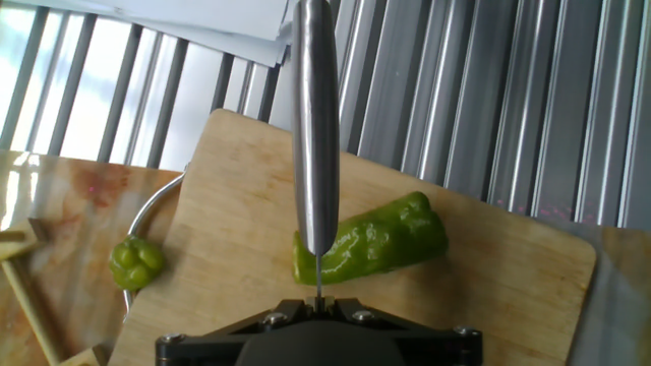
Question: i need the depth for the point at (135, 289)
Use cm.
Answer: I'd say 34.1 cm.

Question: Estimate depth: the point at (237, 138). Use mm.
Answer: It's 367 mm away.

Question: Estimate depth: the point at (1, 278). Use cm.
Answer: The camera is 35.9 cm from the point at (1, 278).

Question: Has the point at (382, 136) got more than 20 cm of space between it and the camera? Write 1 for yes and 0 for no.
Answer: 1

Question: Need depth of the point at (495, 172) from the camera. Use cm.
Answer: Depth: 39.4 cm.

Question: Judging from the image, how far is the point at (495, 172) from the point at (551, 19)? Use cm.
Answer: Roughly 14.9 cm in a straight line.

